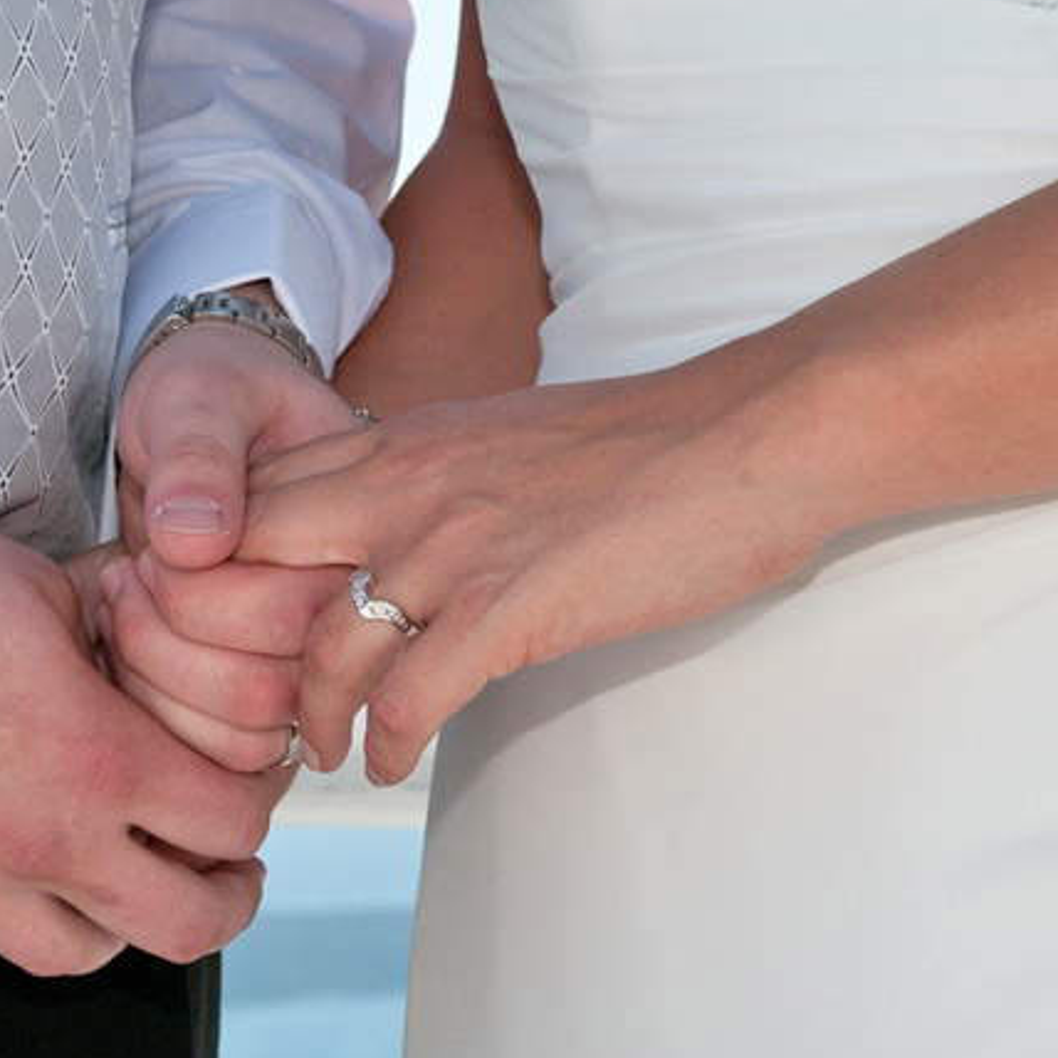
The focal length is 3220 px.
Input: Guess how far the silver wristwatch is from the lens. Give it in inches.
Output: From the lens, the silver wristwatch is about 43.6 in away.
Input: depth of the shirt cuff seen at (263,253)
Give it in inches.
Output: The depth of the shirt cuff seen at (263,253) is 44.8 in.
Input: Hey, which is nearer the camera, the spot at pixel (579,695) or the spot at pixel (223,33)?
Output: Between the spot at pixel (579,695) and the spot at pixel (223,33), the one closer to the camera is the spot at pixel (579,695).
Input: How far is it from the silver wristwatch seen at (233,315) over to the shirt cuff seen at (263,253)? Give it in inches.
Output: A straight line from the silver wristwatch seen at (233,315) to the shirt cuff seen at (263,253) would be 1.6 in long.
